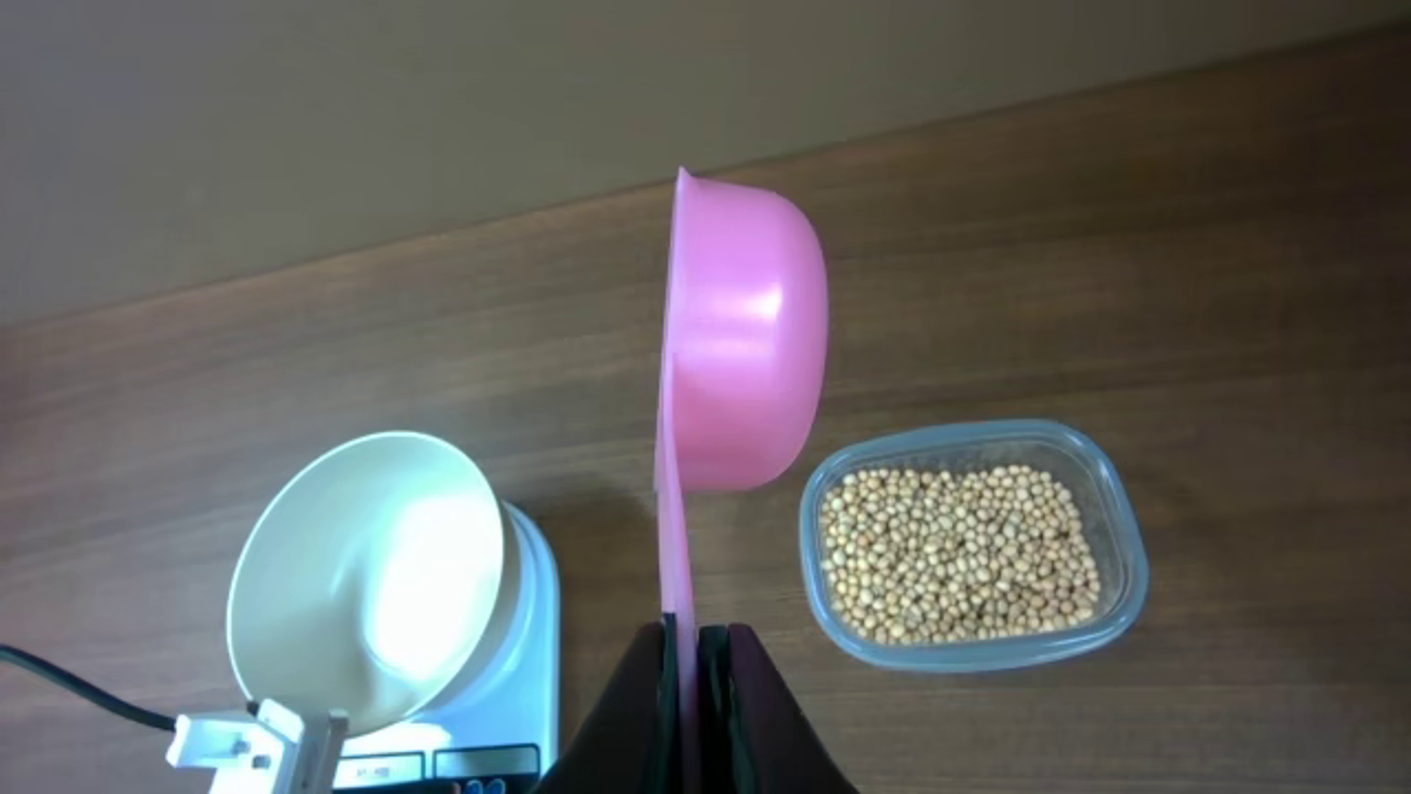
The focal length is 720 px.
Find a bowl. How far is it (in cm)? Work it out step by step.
Pixel: (1030, 442)
Endpoints: (804, 566), (1135, 529)
Size in pixels = √((1135 − 804)² + (566 − 529)²) = 333 px
Real size ≈ 15.9 cm
Distance = focal length × real size / size in pixels = 720 × 15.9 / 333 = 34.4 cm
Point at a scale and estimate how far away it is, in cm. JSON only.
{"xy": [481, 742], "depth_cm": 41.4}
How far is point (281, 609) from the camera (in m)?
0.417
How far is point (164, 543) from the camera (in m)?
0.557
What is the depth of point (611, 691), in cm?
7.2
